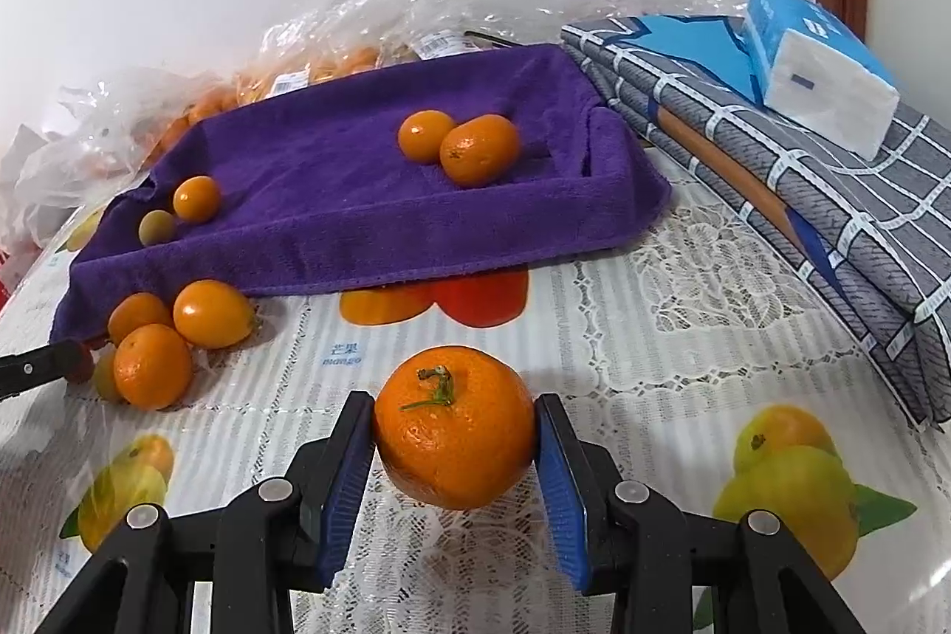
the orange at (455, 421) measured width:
3.8 cm.
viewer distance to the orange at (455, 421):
9.8 cm.
